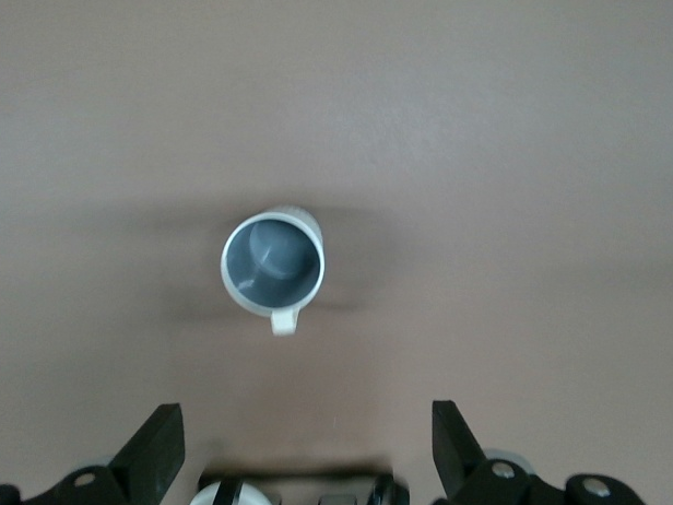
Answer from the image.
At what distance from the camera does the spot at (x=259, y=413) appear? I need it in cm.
The spot at (x=259, y=413) sits about 46.9 centimetres away.
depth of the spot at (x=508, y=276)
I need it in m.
I'd estimate 0.435 metres.
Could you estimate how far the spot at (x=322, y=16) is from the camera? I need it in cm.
38.1 centimetres or so.
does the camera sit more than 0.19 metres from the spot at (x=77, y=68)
yes
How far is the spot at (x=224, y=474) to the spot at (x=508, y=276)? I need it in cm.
I'd say 39.0 centimetres.
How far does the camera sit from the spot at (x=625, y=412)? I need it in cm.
It's about 46.9 centimetres away.
